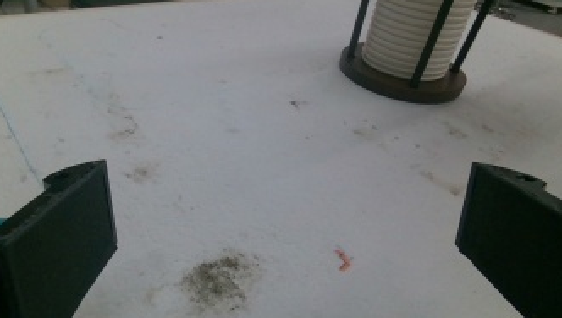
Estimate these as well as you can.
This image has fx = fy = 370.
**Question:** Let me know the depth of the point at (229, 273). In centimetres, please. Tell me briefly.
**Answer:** The point at (229, 273) sits 14.6 cm from the camera.

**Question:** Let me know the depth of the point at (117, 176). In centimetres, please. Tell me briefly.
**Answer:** The point at (117, 176) sits 17.9 cm from the camera.

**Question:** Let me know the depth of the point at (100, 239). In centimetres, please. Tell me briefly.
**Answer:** The point at (100, 239) sits 8.8 cm from the camera.

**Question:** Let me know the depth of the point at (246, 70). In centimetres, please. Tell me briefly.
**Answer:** The point at (246, 70) sits 30.5 cm from the camera.

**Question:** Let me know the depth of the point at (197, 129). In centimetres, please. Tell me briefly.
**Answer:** The point at (197, 129) sits 22.5 cm from the camera.

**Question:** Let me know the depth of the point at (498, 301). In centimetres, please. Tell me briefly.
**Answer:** The point at (498, 301) sits 15.8 cm from the camera.

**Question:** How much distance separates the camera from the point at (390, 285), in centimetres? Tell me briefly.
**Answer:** The point at (390, 285) has a depth from the camera of 15.5 cm.

